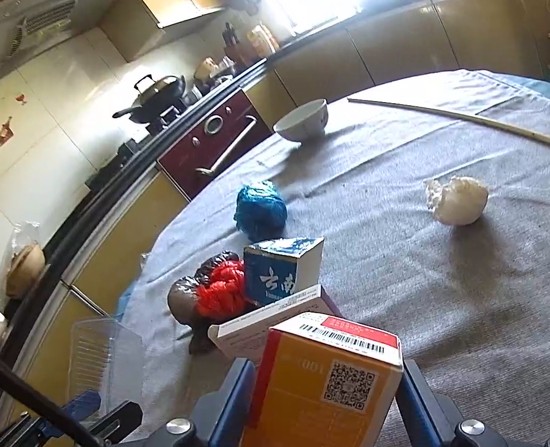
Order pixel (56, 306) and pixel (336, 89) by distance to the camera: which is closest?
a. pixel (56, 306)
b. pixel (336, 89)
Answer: a
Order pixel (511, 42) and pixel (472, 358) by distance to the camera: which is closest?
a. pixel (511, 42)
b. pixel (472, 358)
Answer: b
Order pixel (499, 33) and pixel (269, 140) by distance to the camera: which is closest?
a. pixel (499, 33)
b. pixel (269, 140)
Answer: b
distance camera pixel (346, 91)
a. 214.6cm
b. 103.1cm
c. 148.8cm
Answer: c
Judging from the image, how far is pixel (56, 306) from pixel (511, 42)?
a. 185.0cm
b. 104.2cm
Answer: a
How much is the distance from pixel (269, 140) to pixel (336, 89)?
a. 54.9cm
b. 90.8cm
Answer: b
